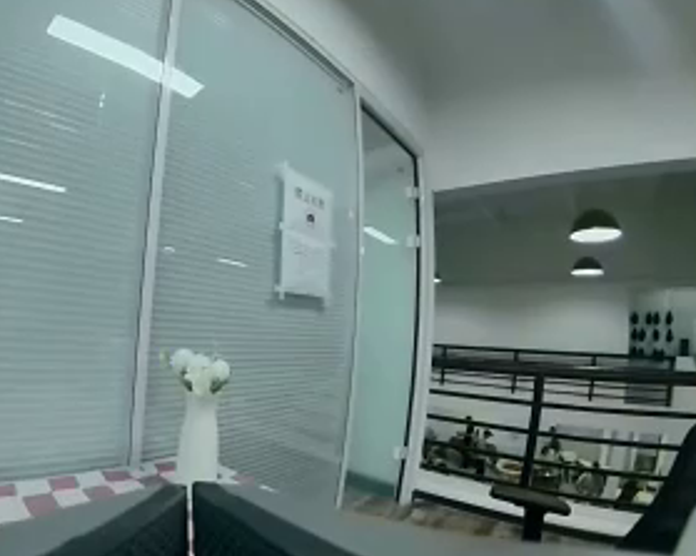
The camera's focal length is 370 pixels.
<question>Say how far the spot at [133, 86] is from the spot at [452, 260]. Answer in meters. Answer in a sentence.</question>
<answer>A straight line from the spot at [133, 86] to the spot at [452, 260] would be 6.038 meters long.</answer>
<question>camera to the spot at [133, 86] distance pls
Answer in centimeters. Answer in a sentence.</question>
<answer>The camera sees the spot at [133, 86] at a depth of 81.7 centimeters.</answer>
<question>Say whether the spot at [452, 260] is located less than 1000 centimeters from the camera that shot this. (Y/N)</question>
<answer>Y.</answer>
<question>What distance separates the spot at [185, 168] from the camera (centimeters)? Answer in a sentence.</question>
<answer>Seen from the camera, the spot at [185, 168] lies at a depth of 95.9 centimeters.</answer>
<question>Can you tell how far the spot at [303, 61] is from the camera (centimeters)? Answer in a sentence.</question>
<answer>The spot at [303, 61] appears at a camera distance of 153.6 centimeters.</answer>
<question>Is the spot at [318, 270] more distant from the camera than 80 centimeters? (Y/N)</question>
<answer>Y.</answer>
